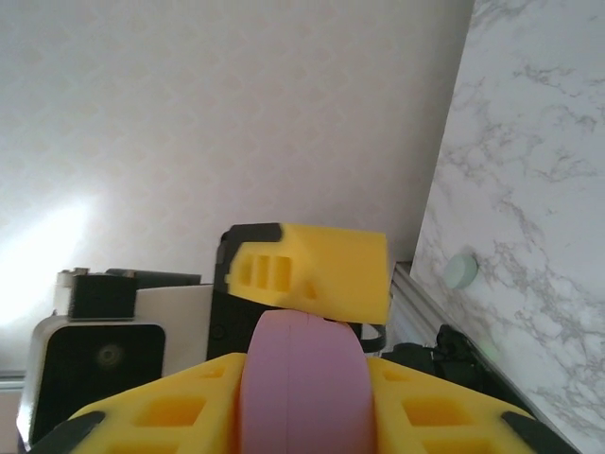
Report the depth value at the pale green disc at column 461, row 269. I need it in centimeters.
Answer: 55.3 cm
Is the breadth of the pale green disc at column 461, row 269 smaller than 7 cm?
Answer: yes
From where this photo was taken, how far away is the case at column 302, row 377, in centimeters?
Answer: 6.8 cm
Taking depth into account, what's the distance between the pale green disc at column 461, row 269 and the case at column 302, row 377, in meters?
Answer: 0.540 m
